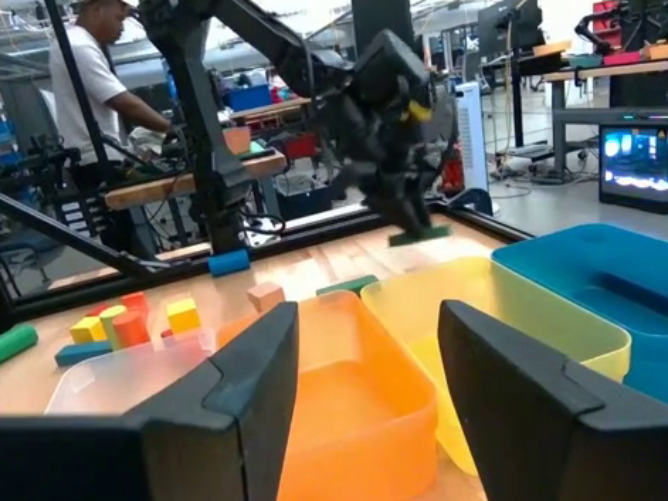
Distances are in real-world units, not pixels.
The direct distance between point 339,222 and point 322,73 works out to 35.2 centimetres.
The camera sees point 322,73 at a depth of 54.8 centimetres.
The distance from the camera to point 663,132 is 269.3 centimetres.
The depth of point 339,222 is 86.1 centimetres.
